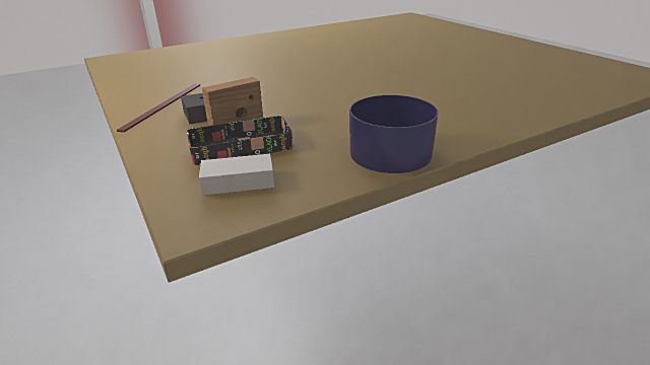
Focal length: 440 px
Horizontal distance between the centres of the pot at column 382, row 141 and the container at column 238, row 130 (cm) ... 23.2 centimetres
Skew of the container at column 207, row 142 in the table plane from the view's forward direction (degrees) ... 72°
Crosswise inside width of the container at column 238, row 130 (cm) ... 6.9 centimetres
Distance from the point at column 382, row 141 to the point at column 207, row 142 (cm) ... 28.9 centimetres
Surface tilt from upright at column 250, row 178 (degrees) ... 0°
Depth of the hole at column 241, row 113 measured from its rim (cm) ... 1.4 centimetres
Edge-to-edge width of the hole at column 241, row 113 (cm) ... 2.2 centimetres
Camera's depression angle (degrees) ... 31°
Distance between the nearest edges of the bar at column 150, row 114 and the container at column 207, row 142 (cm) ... 14.1 centimetres
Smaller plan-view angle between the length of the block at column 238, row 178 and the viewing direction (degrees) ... 81°
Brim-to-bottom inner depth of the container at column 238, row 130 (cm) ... 2.7 centimetres
